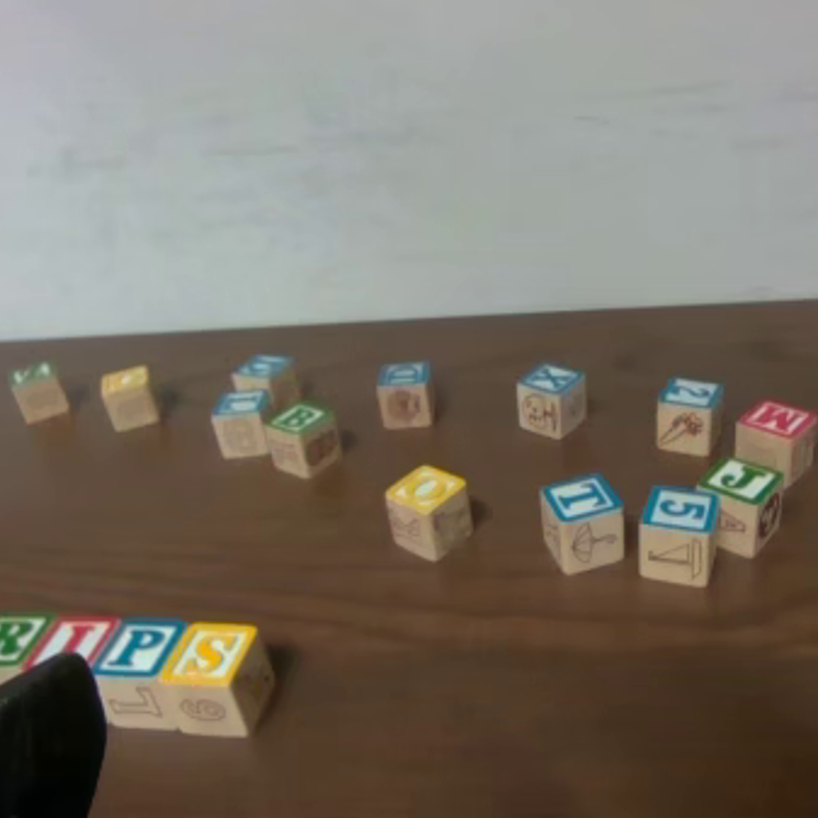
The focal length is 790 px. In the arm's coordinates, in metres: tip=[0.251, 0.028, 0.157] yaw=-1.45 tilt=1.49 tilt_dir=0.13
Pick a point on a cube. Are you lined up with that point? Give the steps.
Cube: pixel (678, 520)
Where the gripper would land if it went straight down: below the picture
Gap right in the picture ≈ 0.067 m
Gap up in the picture ≈ 0.211 m
Picture right, in the arm's axes = (cos(yaw), sin(yaw)) = (cos(-1.45), sin(-1.45)) = (0.121, -0.993)
Picture up, in the arm's axes = (-sin(yaw), cos(yaw)) = (0.993, 0.121)
Move = gap right × picture right + gap up × picture up = 0.067 × (0.121, -0.993) + 0.211 × (0.993, 0.121) = (0.218, -0.041) m
New position = tip + move = (0.251, 0.028) + (0.218, -0.041) = (0.469, -0.013) m
Distance to move = √(0.218² + (-0.041)²) = 0.222 m
Lined up (within 0.02 m)? 0.222 ≥ 0.02, so no
